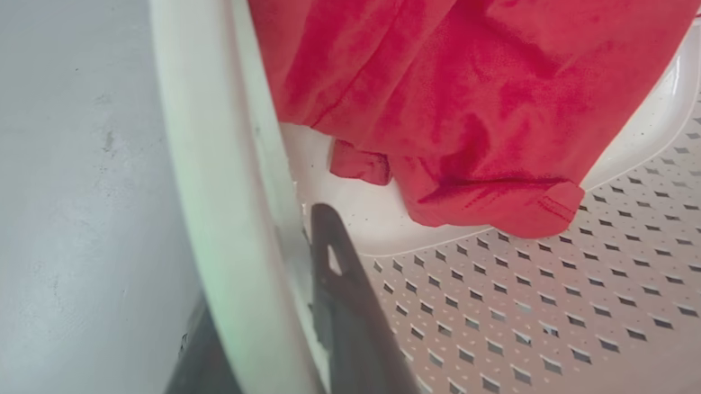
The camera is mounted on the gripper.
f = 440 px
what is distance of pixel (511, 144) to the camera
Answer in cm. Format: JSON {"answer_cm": 23.6}
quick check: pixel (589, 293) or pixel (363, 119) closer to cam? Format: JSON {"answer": "pixel (363, 119)"}
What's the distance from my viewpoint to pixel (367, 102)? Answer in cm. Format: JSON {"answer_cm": 18.8}
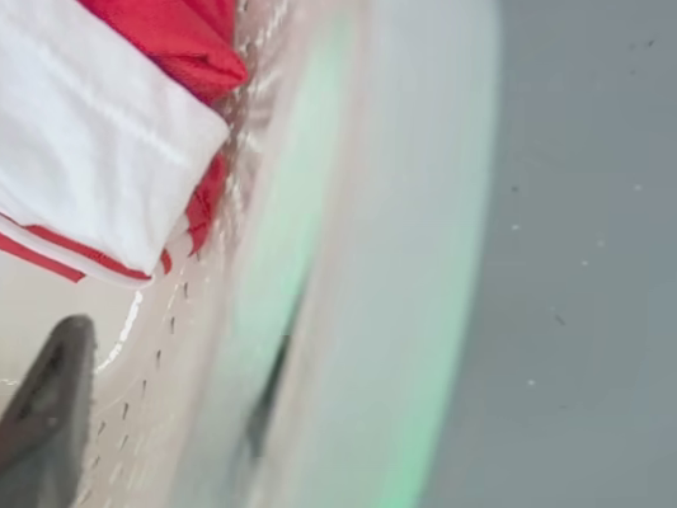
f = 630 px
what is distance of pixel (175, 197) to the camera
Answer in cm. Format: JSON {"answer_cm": 19.1}
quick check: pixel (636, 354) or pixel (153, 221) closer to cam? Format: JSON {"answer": "pixel (153, 221)"}
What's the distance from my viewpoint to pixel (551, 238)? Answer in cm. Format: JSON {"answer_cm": 26.5}
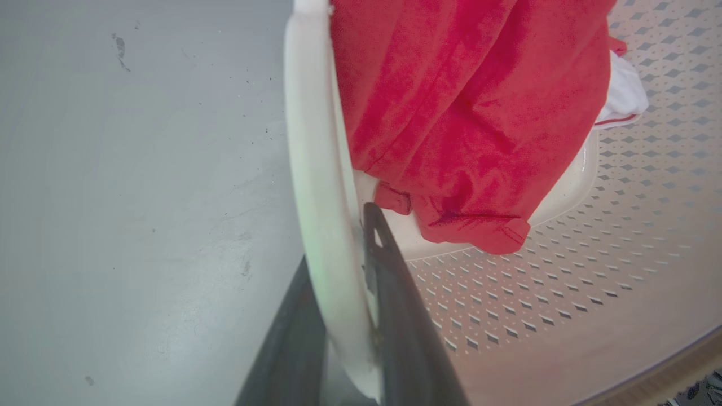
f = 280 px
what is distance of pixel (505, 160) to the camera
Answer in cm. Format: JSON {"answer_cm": 21.4}
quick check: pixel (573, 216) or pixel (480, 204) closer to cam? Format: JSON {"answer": "pixel (480, 204)"}
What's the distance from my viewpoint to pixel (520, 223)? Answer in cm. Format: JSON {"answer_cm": 23.3}
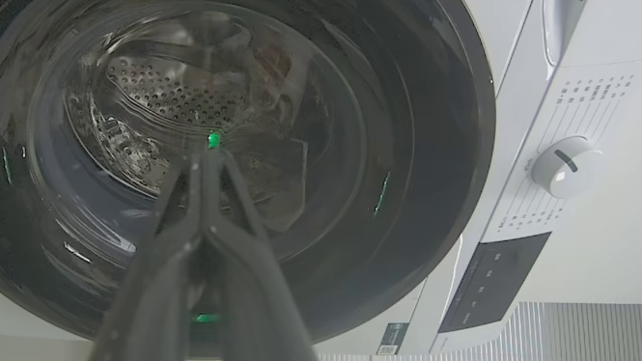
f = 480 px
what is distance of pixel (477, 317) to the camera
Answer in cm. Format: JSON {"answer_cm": 65.7}
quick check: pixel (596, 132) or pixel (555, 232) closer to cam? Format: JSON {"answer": "pixel (596, 132)"}
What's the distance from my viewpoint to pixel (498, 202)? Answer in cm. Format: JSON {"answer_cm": 52.6}
